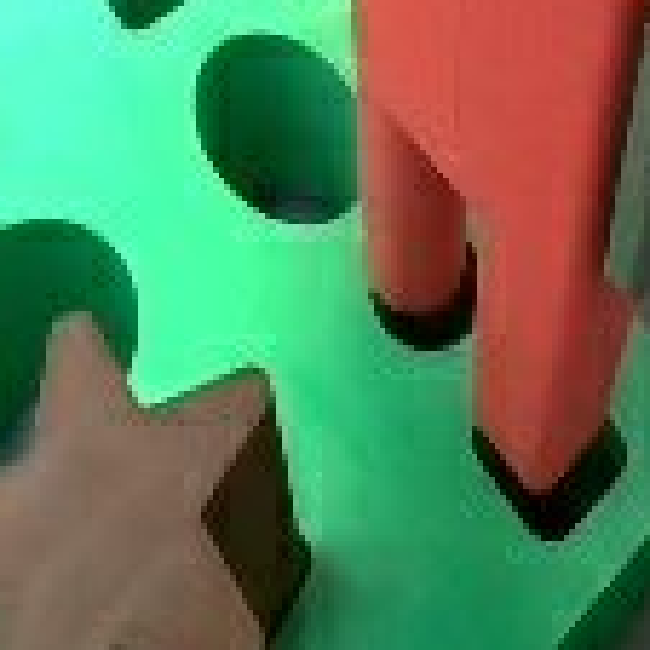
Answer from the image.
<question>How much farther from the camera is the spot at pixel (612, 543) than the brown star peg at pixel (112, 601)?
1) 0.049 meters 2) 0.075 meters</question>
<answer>1</answer>
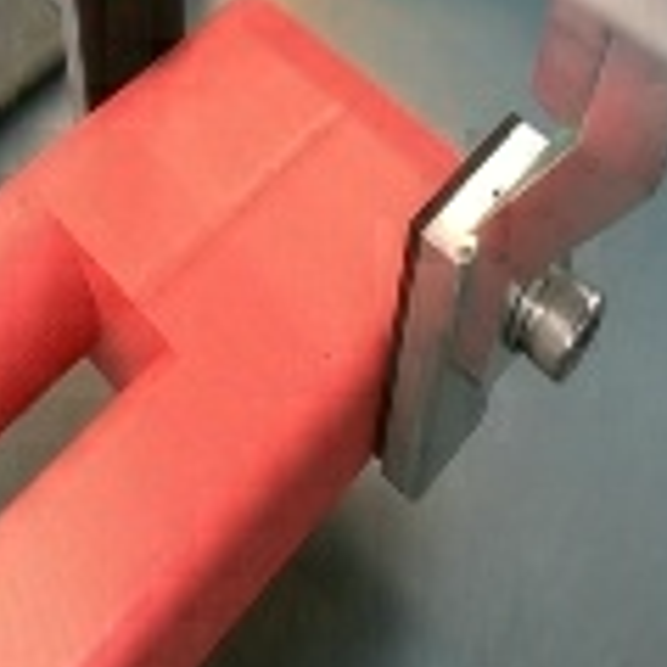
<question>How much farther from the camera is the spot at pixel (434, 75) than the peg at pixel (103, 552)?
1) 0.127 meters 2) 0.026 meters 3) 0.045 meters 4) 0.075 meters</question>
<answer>1</answer>
